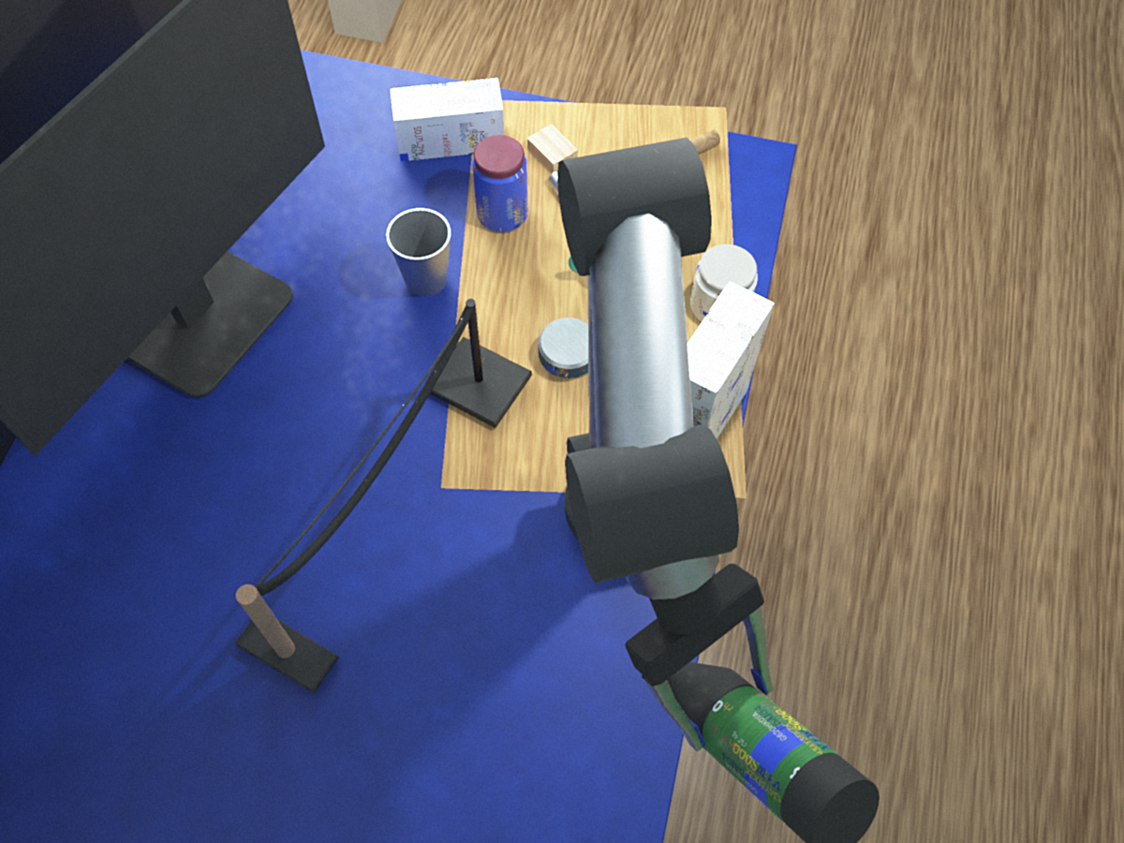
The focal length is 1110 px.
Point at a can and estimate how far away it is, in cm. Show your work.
Pixel: (565, 347)
Opposite edges: (563, 317), (563, 377)
Apparent span = 377 − 317 = 60 px
Actual span ≈ 8.8 cm
Distance = focal length × actual span ÷ apparent span = 1110 × 8.8 ÷ 60 = 162.8 cm
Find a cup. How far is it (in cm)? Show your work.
Pixel: (421, 242)
Opposite edges: (418, 209), (418, 294)
Apparent span = 294 − 209 = 85 px
Actual span ≈ 12.1 cm
Distance = focal length × actual span ÷ apparent span = 1110 × 12.1 ÷ 85 = 158.0 cm
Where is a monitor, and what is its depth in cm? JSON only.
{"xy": [151, 214], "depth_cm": 137.5}
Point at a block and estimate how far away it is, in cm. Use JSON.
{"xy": [551, 147], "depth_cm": 172.8}
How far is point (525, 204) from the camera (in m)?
1.656
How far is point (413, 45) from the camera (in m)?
2.778
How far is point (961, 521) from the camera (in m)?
2.175
